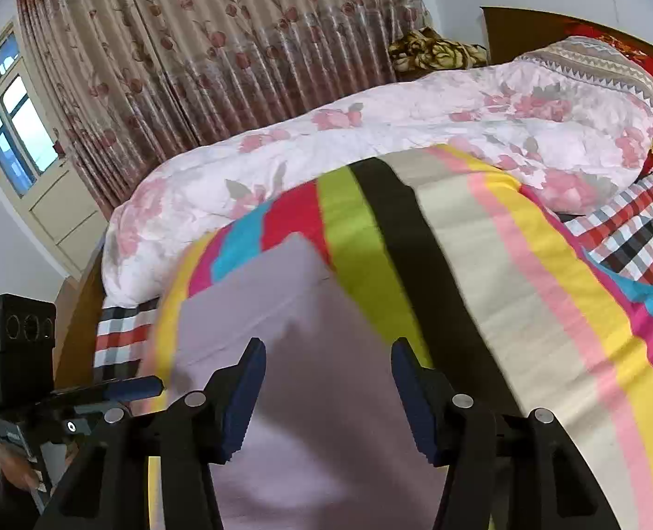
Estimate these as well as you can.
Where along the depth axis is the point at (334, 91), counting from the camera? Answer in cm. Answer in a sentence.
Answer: The scene depth at the point at (334, 91) is 148.4 cm.
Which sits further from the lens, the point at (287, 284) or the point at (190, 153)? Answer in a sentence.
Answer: For the point at (190, 153) versus the point at (287, 284), the deeper object is the point at (190, 153).
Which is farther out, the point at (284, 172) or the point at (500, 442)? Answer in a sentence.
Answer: Between the point at (284, 172) and the point at (500, 442), the more distant from the lens is the point at (284, 172).
